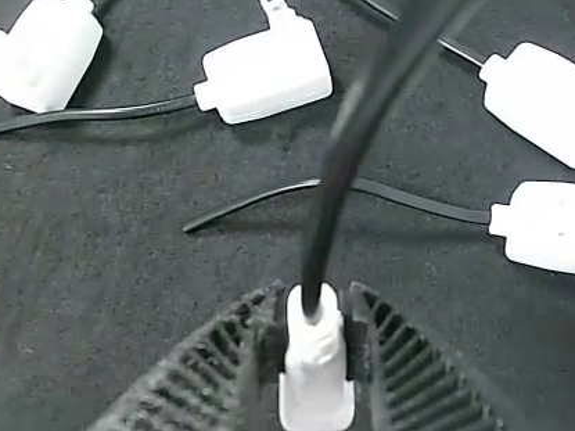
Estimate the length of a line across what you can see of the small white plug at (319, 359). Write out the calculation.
Physical size ≈ 1.2 cm
Endpoints: (286, 359), (345, 359)
Size in pixels = 345 - 286 = 59 px
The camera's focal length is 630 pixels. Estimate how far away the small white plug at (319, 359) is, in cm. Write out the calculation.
Depth = focal length * physical size / size in pixels = 630 * 1.2 / 59 = 12.8 cm
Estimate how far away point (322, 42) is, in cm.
27.9
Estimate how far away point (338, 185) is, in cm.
9.1
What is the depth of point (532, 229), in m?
0.223
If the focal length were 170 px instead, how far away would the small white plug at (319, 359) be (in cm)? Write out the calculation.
Depth = focal length * physical size / size in pixels = 170 * 1.2 / 59 = 3.5 cm
